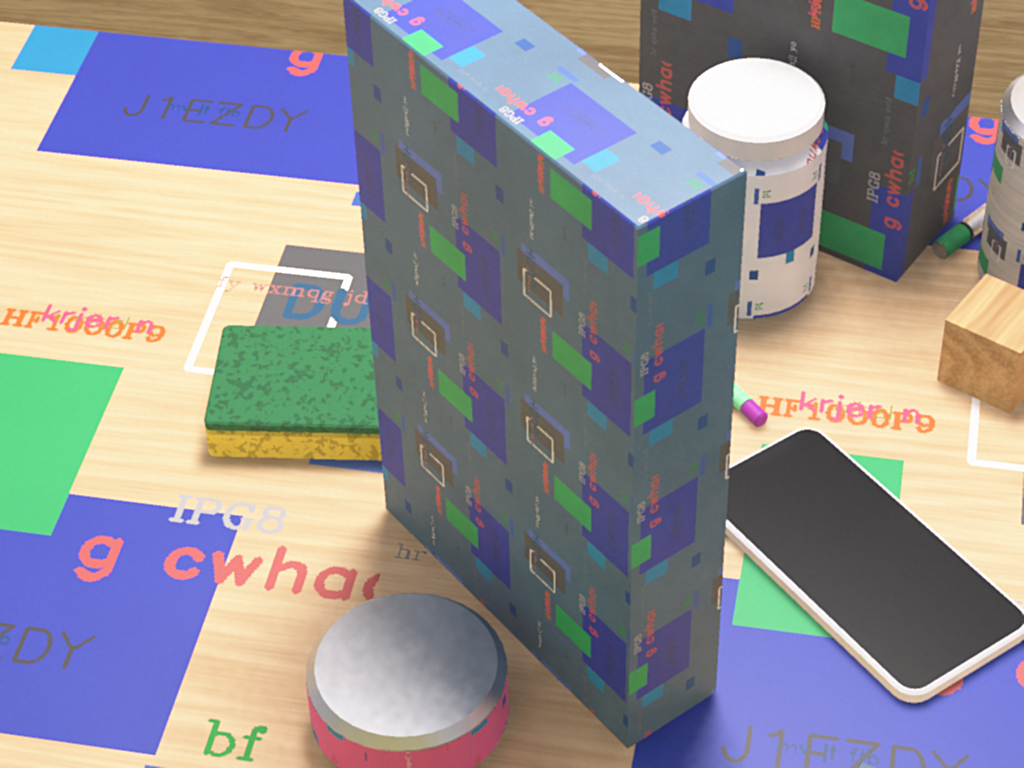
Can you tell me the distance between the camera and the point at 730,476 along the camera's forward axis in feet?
3.68

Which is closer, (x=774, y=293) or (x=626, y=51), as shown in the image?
(x=774, y=293)

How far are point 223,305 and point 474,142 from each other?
0.37 m

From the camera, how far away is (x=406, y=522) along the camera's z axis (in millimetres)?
1108

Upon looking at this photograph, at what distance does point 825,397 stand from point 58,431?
37.2 centimetres

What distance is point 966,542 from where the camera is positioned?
1.10 metres

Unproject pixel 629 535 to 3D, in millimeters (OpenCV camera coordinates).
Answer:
(45, 58, 928)

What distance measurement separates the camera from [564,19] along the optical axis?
5.222ft

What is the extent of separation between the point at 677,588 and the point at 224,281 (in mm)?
370

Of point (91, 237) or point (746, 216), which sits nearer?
point (746, 216)

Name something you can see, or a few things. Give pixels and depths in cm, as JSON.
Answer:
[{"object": "can", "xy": [408, 685], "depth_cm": 100.2}, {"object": "sponge", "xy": [293, 394], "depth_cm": 114.3}]

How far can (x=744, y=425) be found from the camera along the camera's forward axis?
1.16m

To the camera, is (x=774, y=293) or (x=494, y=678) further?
(x=774, y=293)

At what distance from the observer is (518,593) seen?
1040mm

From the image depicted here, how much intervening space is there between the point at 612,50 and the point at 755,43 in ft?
1.39

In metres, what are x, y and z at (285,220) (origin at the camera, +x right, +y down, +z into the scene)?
(-0.120, -0.086, 1.273)

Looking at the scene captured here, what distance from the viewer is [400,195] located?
0.96 m

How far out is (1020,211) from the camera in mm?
1166
